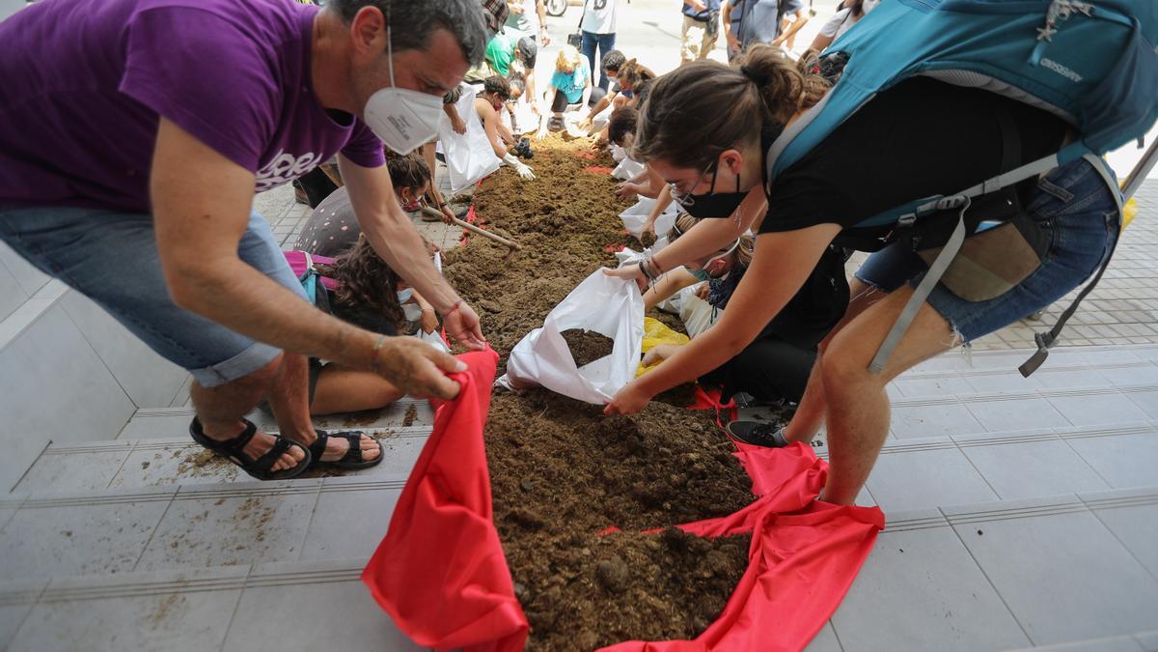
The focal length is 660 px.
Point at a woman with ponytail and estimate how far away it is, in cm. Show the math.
Location: (832, 207)
Endpoints: (609, 272), (1116, 224)
Apparent size = √((1116 − 609)² + (272 − 224)²) = 509 px
Actual size ≈ 86.5 cm
Depth = focal length × actual size ÷ apparent size = 660 × 86.5 ÷ 509 = 112.2 cm
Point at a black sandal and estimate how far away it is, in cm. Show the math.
Location: (244, 459)
Endpoints: (189, 433), (305, 468)
Apparent size = √((305 − 189)² + (468 − 433)²) = 121 px
Actual size ≈ 26.3 cm
Depth = focal length × actual size ÷ apparent size = 660 × 26.3 ÷ 121 = 143.5 cm
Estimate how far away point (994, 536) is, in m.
1.325
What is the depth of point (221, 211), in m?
0.838
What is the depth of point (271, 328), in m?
0.903
